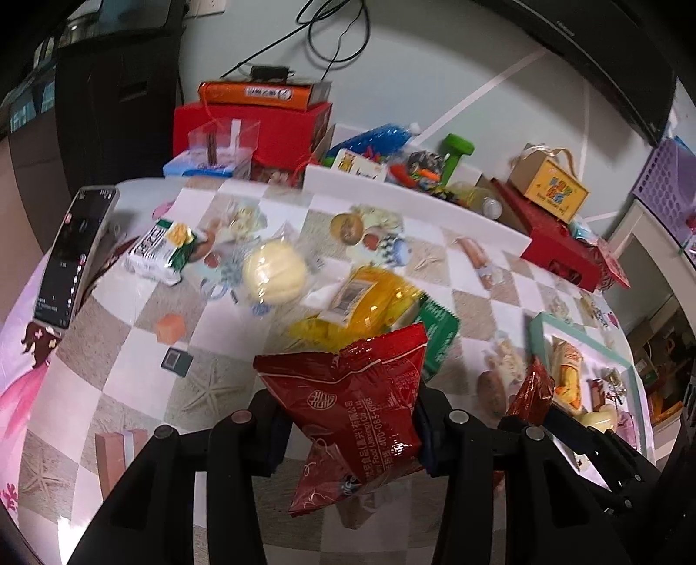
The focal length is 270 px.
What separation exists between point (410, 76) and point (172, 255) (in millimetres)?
616

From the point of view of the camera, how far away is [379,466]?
0.074m

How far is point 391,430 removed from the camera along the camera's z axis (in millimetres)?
79

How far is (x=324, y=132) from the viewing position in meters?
0.525

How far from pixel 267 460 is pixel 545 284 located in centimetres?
47.8

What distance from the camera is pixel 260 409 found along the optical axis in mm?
83

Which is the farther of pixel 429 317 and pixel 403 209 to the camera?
pixel 403 209

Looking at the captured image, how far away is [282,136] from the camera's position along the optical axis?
1.349ft

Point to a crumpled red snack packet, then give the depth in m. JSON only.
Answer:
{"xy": [348, 399], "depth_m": 0.085}

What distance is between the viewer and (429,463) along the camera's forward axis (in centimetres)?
7.0

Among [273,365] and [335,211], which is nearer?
[273,365]

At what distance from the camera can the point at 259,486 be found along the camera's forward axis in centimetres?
13.7

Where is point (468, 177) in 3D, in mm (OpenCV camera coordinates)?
(325, -325, 610)

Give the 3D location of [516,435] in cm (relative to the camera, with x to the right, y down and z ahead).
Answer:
(5.6, 4.5, 6.7)

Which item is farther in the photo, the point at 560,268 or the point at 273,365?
the point at 560,268

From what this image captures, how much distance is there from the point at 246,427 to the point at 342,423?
0.101 feet

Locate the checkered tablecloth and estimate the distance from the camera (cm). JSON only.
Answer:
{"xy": [130, 347], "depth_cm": 16.5}

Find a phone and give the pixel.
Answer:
(70, 257)

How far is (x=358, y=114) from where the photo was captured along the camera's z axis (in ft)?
1.770

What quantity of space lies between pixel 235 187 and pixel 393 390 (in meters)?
0.324
